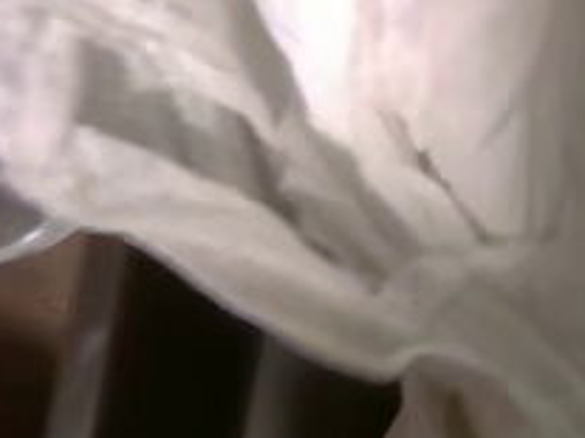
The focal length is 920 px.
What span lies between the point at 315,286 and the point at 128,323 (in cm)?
2.7

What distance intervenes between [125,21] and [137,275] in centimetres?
2.7

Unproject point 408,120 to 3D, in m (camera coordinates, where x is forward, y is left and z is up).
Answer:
(0.083, -0.011, 0.009)

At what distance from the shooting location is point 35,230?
0.109m

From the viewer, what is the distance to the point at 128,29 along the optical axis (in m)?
0.088

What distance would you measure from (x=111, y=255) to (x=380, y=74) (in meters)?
0.037

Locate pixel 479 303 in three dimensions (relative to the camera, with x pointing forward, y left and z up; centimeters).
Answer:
(8.1, -1.7, -0.8)

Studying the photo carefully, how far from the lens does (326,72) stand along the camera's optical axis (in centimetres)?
8.5

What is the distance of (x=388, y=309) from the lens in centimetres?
8.2

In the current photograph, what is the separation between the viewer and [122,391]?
0.102 metres

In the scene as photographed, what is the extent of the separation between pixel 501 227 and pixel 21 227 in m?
0.054

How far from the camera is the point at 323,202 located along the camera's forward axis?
0.085 m

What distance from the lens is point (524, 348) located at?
80 mm

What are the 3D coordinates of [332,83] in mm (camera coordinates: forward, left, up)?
(85, -4, 12)

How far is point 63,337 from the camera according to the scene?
108 millimetres

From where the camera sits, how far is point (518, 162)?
8.1cm
